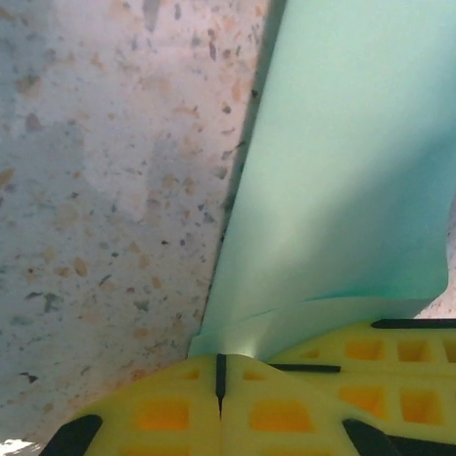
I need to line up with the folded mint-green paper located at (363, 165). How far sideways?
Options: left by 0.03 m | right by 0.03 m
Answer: right by 0.03 m
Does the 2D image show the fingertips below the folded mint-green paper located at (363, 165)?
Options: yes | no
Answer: yes
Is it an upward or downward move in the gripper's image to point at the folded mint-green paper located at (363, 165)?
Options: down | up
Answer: up
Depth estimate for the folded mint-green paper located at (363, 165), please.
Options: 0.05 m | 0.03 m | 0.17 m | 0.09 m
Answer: 0.09 m
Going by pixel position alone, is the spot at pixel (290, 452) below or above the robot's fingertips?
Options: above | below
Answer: below
